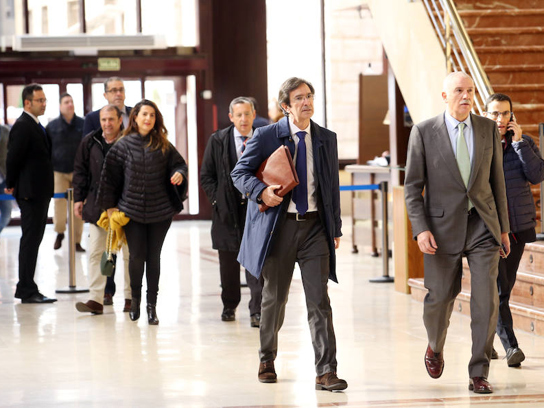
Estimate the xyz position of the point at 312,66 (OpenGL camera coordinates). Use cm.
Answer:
(74, 253, -3561)

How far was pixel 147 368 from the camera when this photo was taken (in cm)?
1108

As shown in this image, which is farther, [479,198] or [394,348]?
[394,348]

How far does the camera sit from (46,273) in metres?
20.2

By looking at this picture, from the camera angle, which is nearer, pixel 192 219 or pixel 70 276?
pixel 70 276

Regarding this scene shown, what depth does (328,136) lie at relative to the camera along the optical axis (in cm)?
1004

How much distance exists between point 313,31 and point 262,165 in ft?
85.2

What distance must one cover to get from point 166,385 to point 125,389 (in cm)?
26

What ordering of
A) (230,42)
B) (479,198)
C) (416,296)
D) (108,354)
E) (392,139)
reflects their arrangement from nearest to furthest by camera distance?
(479,198), (108,354), (416,296), (392,139), (230,42)

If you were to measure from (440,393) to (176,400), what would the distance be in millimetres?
1298

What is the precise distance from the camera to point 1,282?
19.0 metres

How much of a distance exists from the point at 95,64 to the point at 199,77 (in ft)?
6.08

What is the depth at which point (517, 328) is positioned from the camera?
1292cm

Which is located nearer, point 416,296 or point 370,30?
point 416,296

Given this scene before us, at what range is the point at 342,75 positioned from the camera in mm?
35233

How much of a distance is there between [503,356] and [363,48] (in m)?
24.5

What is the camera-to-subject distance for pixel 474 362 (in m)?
9.50

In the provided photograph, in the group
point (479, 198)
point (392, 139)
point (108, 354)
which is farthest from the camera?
point (392, 139)

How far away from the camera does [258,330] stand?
13451 millimetres

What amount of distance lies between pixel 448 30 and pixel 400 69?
1.39 m

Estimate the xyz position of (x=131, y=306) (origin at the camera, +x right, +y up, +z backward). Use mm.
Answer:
(-1037, -754, -14306)

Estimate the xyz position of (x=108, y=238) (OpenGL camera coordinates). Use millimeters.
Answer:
(-1186, -253, -14029)

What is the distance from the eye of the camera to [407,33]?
705 inches
